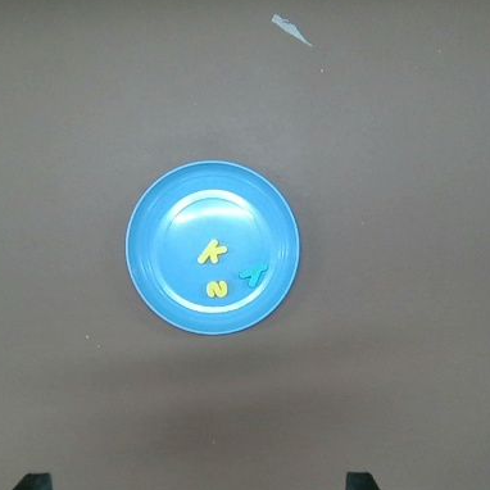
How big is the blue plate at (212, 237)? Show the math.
Actual size ≈ 19.8 cm
Opposite edges: (212, 160), (212, 334)
Apparent size = 334 - 160 = 174 px
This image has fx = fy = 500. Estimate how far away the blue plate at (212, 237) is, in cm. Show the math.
Depth = focal length · actual size / apparent size = 500 · 19.8 / 174 = 56.9 cm
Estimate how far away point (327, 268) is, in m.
0.592
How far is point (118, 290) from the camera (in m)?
0.593
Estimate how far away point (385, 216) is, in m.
0.586
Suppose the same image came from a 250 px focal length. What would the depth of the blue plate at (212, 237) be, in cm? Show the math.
Depth = focal length · actual size / apparent size = 250 · 19.8 / 174 = 28.4 cm
